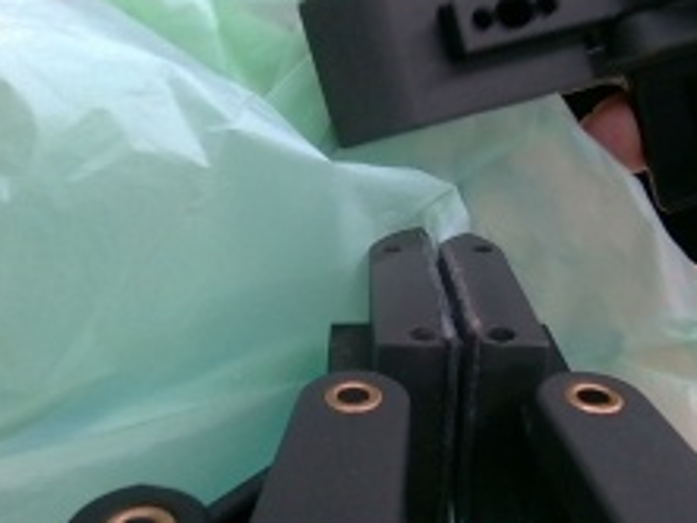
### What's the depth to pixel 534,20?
about 9.8cm

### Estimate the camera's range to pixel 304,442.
about 6.2cm

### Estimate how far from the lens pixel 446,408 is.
about 7.8cm

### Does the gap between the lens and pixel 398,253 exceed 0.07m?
yep

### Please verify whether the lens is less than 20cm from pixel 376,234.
yep

